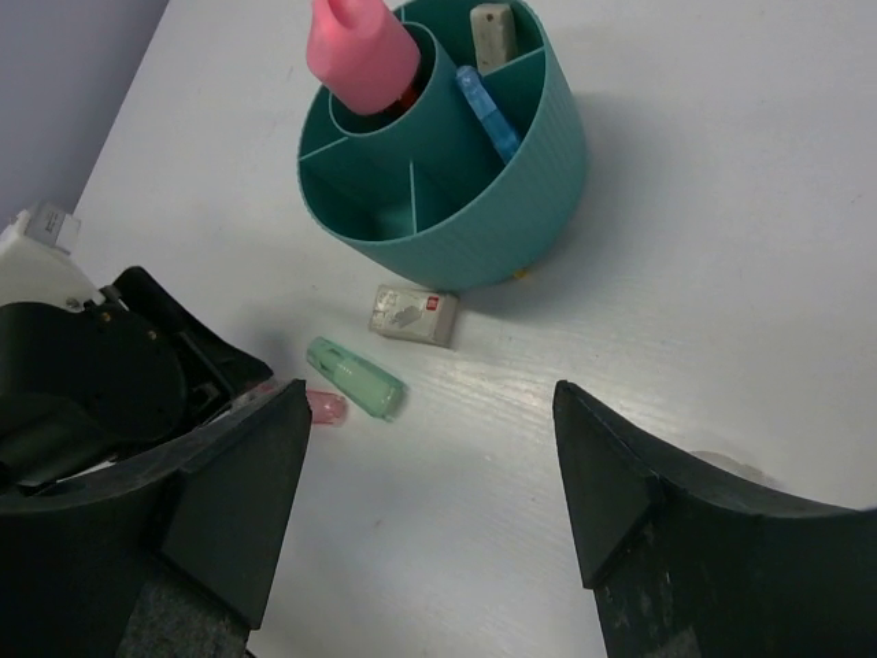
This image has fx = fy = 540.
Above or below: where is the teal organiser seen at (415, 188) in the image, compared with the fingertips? above
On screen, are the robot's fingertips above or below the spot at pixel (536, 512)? above
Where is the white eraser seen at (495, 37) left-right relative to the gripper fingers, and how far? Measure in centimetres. right 2.7 centimetres
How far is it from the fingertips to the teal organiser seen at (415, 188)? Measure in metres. ~0.133 metres
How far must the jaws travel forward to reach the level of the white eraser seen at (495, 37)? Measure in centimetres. ~20.4 centimetres
